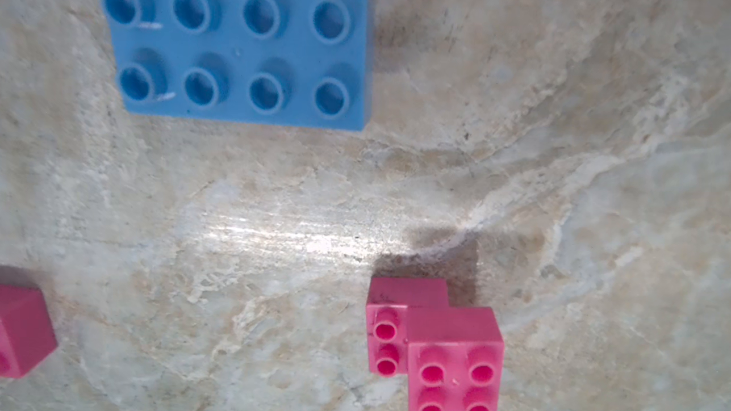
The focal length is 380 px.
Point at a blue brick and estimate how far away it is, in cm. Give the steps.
Location: (230, 47)
Edges: (111, 39), (370, 58)
Apparent size = √((370 - 111)² + (58 - 39)²) = 260 px
True size ≈ 6.4 cm
Depth = focal length × true size / apparent size = 380 × 6.4 / 260 = 9.4 cm
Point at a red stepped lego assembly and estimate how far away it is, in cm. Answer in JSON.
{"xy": [438, 343], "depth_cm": 12.4}
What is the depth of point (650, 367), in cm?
17.3
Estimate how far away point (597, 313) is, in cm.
16.4
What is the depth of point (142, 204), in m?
0.15
